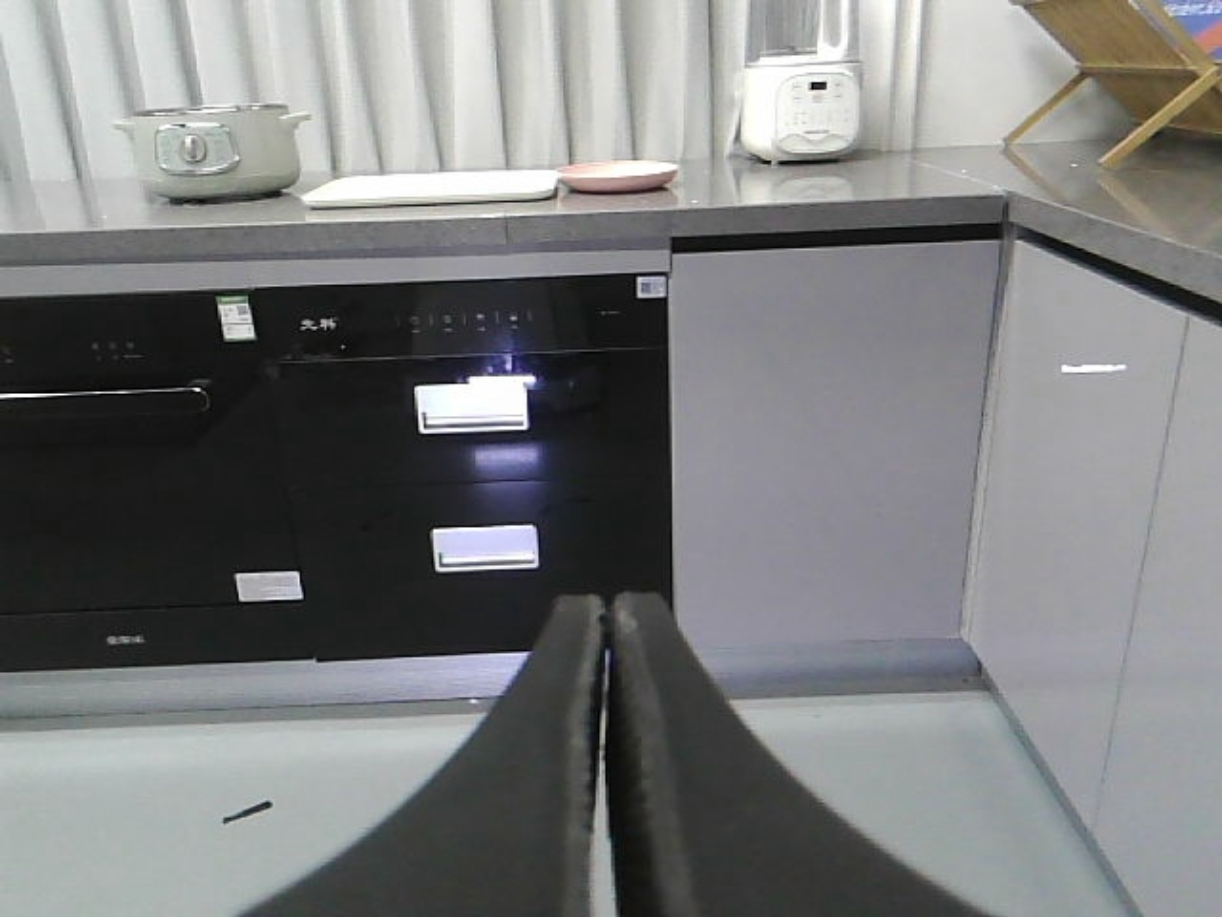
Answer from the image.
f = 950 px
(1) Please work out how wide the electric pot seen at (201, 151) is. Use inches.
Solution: The electric pot seen at (201, 151): about 5.3 in.
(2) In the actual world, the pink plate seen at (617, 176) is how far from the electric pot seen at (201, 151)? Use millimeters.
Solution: I'd say 625 mm.
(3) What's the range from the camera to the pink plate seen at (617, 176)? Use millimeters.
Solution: It's 1433 mm away.
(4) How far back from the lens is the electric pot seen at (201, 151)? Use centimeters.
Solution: Somewhere near 143.2 cm.
